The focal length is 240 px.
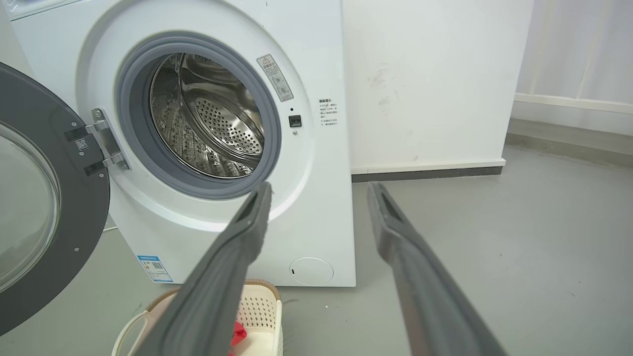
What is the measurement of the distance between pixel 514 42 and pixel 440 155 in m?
0.488

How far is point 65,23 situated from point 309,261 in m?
0.686

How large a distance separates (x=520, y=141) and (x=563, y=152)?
7.65 inches

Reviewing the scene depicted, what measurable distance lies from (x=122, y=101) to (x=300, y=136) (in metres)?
0.370

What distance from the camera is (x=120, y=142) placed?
53.4 cm

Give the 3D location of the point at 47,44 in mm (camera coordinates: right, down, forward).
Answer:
(-495, -244, 426)

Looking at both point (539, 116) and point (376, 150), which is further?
point (539, 116)

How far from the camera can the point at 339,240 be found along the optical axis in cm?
58.1

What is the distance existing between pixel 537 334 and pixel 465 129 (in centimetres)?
76.2

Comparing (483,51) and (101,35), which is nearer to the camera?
(101,35)

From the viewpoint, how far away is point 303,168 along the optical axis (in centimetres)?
51.1

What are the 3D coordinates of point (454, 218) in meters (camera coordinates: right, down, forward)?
(0.519, 0.158, 0.895)

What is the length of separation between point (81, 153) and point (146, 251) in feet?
1.082

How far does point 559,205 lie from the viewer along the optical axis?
2.857 feet

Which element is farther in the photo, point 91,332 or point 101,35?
point 91,332

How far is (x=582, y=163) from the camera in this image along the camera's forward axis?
1.087m

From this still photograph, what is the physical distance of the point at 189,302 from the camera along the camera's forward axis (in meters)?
0.060

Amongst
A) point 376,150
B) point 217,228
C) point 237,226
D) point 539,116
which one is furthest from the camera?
point 539,116

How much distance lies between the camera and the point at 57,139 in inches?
17.01

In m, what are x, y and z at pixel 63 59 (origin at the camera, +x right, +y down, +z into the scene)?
(-0.473, -0.219, 0.438)

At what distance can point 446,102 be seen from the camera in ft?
3.210

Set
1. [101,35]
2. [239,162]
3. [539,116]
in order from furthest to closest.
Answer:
1. [539,116]
2. [239,162]
3. [101,35]

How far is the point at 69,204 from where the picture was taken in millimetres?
453
